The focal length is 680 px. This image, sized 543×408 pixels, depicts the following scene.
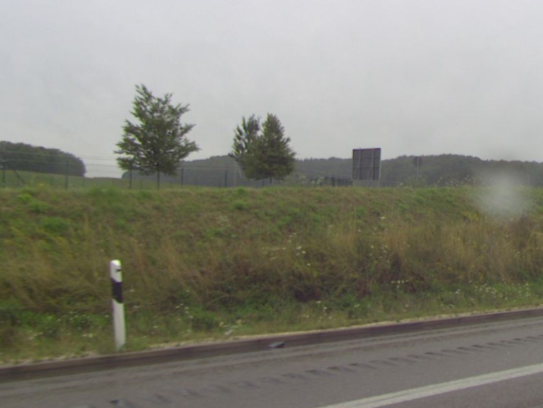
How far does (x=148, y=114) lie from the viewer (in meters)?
36.7

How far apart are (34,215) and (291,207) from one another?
5.66m

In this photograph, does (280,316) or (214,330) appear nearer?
(214,330)

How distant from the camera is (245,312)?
1199 cm

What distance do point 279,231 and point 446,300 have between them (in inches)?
155

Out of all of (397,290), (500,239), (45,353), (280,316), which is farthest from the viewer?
(500,239)

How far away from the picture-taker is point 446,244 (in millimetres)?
16203

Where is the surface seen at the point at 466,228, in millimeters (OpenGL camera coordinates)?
(5361, -648, -18338)

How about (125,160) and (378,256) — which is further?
(125,160)

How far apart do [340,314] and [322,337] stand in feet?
9.67

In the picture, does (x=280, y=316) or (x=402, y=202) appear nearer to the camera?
(x=280, y=316)

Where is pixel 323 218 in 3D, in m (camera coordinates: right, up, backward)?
(1.23, -0.32, -15.94)

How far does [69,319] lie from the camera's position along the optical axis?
10579 millimetres

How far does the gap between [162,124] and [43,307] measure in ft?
84.0

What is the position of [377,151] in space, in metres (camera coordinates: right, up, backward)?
(6.17, 2.90, -39.15)

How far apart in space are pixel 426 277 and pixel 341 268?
238cm

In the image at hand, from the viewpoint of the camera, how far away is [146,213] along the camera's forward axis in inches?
546

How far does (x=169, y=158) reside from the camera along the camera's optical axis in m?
37.0

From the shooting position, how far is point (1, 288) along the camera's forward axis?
417 inches

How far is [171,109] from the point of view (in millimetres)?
35775

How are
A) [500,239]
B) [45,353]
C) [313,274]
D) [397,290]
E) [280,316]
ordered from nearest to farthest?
[45,353] → [280,316] → [313,274] → [397,290] → [500,239]

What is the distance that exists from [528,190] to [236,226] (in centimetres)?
1267

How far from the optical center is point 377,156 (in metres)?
39.0
